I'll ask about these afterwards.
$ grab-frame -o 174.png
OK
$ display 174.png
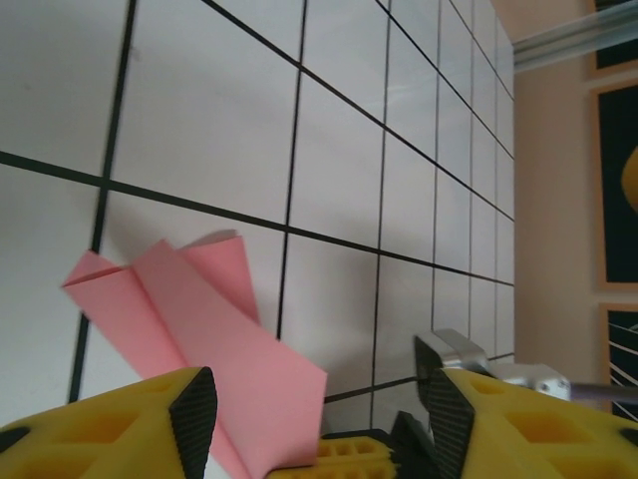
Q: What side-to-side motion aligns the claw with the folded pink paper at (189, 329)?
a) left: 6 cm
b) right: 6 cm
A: a
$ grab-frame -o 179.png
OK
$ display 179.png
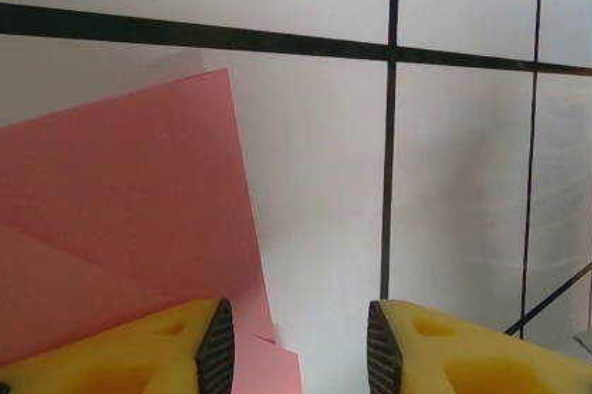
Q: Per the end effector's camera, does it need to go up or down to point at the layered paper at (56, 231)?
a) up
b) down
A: a
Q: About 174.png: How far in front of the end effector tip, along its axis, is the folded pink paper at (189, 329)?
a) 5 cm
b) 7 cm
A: b
